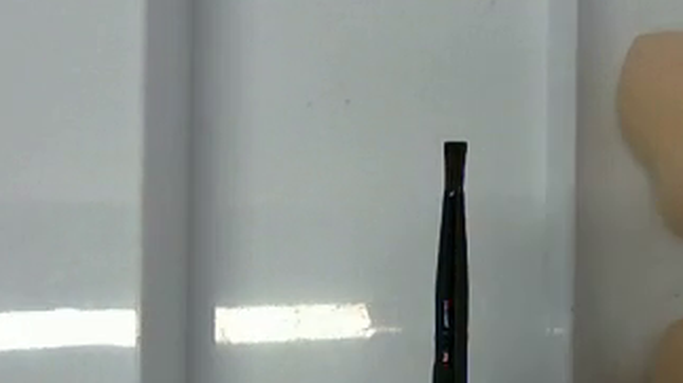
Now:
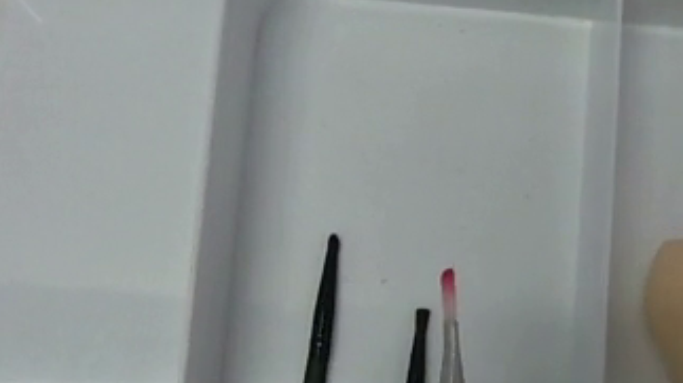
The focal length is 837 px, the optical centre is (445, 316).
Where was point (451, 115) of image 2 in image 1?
out of view
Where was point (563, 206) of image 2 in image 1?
[530, 10]
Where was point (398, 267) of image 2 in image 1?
[362, 86]
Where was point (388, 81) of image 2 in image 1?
out of view
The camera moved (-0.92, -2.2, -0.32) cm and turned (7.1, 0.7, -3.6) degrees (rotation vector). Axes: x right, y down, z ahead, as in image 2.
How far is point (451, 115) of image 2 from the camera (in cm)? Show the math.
Same point in image 1: out of view, so can't triangulate
Estimated depth ≈ 24.3 cm
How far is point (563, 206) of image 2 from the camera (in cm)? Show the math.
Same point in image 1: (530, 10)
Lens distortion: small
With the camera's turn undone = (530, 10) rotated by (-7.1, -0.7, 3.6) degrees = (532, 129)
Shift in y = 129 − 206 = -77 px
Pixels from centre = 129 − 316 = -187 px
Depth = (focal length × move down − pixels from centre × move ahead) ÷ shift = (837 × (-2.2) − (-187) × (-0.32)) ÷ (-77) = (-1841.4 − 59.84) ÷ (-77) = -1901.24 ÷ (-77) = 24.7 cm
